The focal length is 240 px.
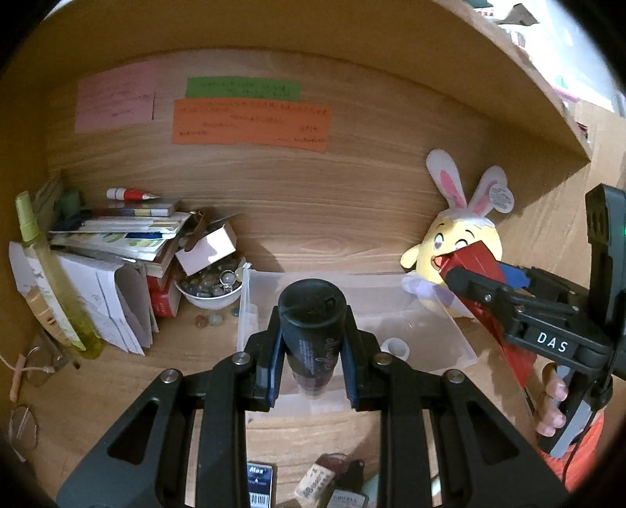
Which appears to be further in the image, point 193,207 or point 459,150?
point 459,150

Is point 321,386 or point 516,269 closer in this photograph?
point 321,386

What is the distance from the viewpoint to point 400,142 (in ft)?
1.045

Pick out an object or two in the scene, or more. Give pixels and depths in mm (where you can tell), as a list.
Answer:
- green spray bottle (47, 273)
- small white ring (395, 347)
- clear plastic bin (441, 336)
- red packet (477, 262): 156 mm
- black tube (313, 328): 80 mm

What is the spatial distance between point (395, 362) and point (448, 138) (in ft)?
1.287

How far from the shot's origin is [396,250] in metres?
0.434

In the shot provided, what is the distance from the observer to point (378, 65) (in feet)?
0.744

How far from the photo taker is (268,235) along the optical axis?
14.18 inches

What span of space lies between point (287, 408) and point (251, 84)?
14.00 inches

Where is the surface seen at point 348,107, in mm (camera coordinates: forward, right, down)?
(277, 47, -195)

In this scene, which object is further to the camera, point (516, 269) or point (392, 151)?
point (392, 151)

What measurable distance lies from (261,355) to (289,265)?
0.320 metres

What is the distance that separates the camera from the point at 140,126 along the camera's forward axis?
223 mm

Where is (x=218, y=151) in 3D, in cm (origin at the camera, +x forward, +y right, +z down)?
(27.6, -12.2, -13.1)

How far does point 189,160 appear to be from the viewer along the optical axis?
27.1 centimetres

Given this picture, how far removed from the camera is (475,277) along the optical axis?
0.133 meters

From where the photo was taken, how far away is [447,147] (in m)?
0.331

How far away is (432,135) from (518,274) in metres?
0.263
